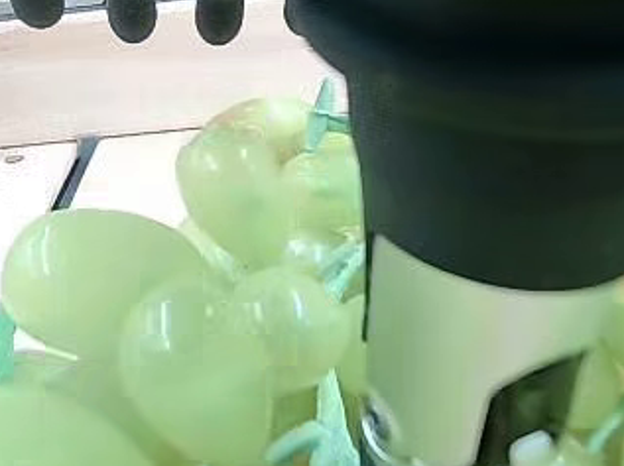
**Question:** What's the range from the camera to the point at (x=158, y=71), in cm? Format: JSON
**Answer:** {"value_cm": 31.1}

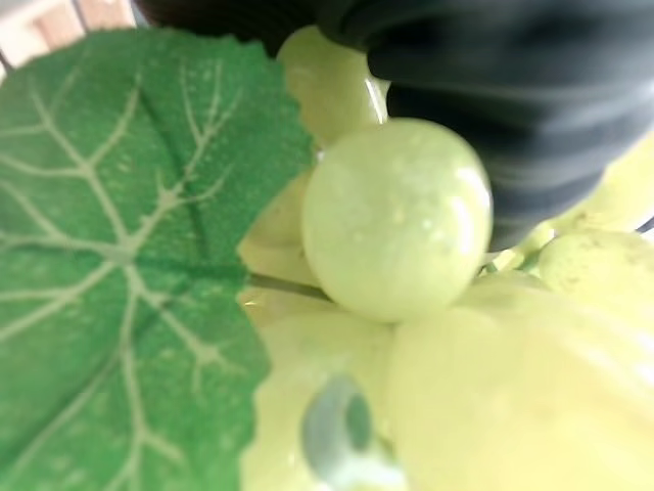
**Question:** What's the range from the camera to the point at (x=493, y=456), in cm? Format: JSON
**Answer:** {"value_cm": 5.5}

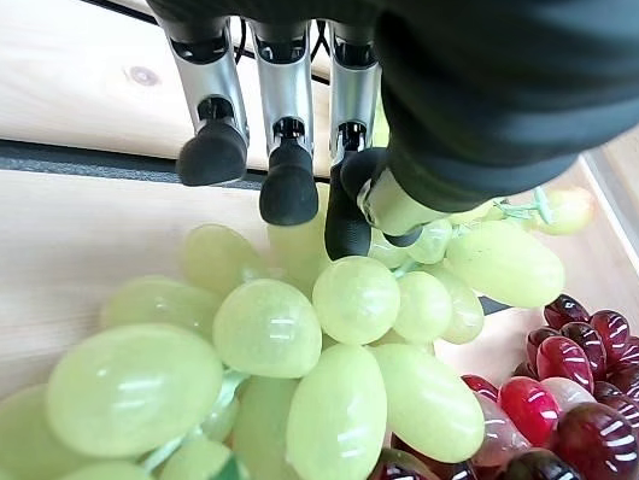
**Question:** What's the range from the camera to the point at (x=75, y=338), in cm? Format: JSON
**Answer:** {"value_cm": 10.3}

